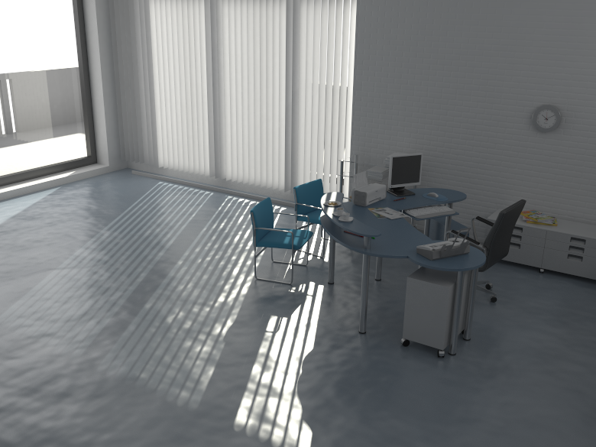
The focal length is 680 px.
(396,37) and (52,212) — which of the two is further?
(52,212)

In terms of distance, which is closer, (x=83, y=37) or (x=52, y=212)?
(x=52, y=212)

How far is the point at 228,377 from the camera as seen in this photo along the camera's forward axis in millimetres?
4967

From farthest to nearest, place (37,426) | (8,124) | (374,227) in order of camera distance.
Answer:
(8,124)
(374,227)
(37,426)

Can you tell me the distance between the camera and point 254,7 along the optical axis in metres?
8.66

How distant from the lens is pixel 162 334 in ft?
18.3

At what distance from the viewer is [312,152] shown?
8.76 m

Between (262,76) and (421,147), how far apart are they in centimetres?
239

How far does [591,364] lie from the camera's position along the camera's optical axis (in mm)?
5226

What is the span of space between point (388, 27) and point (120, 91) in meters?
4.64

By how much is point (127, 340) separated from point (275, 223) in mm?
3248

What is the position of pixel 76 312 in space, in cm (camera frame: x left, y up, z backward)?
(195, -79, -594)

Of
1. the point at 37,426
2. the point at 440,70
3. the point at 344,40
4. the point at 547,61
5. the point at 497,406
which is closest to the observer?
the point at 37,426

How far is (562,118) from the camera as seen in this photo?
692 cm

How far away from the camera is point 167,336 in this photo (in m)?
5.55

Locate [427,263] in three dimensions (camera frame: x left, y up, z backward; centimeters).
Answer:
(-98, -30, -514)

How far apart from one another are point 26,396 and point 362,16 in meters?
5.44

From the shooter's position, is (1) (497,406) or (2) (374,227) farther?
(2) (374,227)

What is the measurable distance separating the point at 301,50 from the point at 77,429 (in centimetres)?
560

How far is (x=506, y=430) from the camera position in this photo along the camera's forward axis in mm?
4393

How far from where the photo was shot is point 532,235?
692 cm

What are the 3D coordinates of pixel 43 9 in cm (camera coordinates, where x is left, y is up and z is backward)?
(354, 297, -954)

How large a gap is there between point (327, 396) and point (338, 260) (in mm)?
2647
